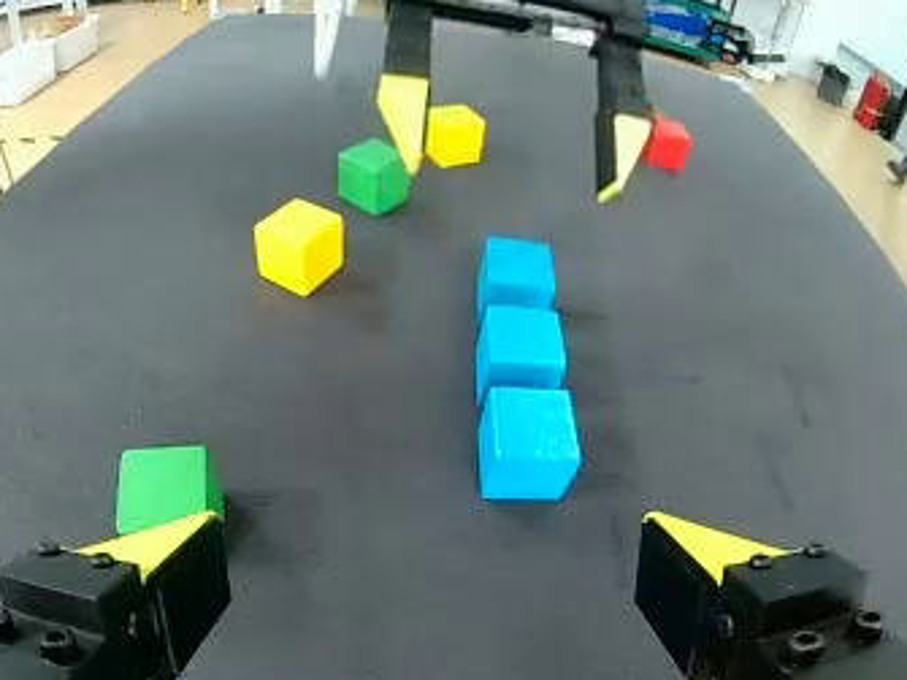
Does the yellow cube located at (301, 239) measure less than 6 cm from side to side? Yes
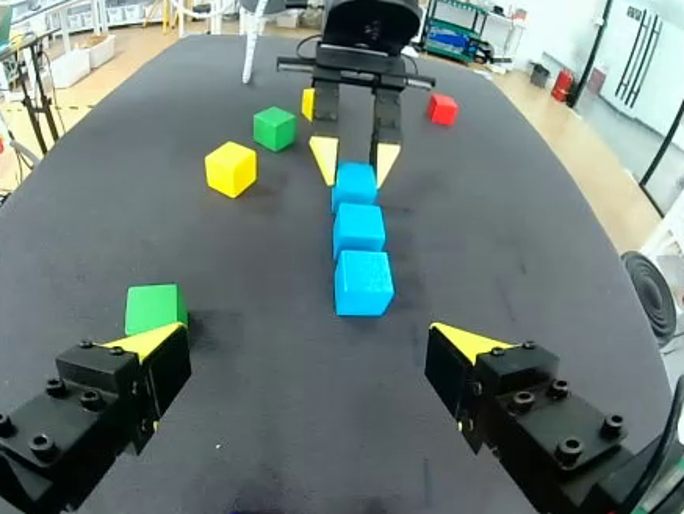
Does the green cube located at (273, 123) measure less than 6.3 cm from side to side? Yes
